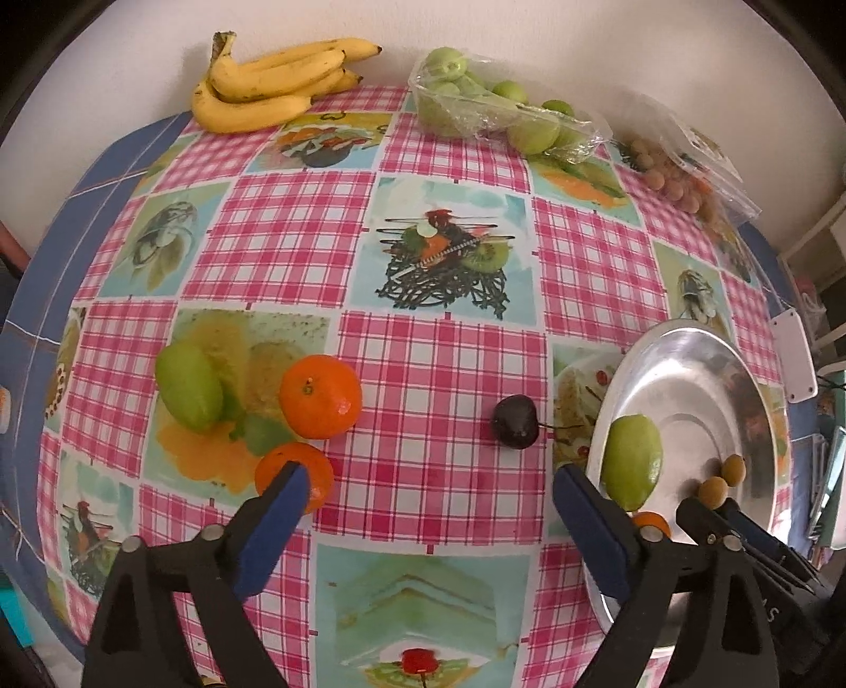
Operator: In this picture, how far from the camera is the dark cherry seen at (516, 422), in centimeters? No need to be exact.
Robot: 15 centimeters
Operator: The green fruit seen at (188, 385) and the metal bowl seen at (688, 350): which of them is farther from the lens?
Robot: the metal bowl
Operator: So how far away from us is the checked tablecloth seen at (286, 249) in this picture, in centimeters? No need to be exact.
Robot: 19 centimeters
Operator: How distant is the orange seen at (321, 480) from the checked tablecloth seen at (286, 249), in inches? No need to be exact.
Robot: 6 inches
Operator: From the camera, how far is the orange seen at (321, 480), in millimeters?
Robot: 130 millimeters
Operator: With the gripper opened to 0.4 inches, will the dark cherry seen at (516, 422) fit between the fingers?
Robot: no
